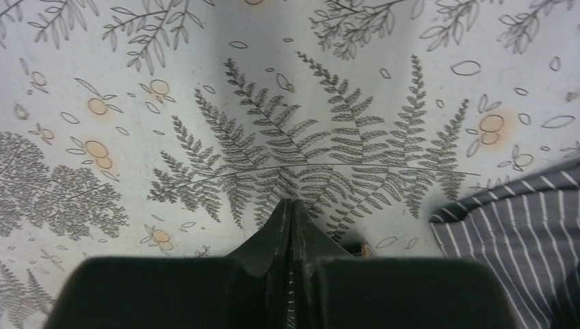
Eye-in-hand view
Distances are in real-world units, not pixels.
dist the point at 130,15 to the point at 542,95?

0.161 m

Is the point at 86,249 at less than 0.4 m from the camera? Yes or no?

yes

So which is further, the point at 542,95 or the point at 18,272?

the point at 18,272

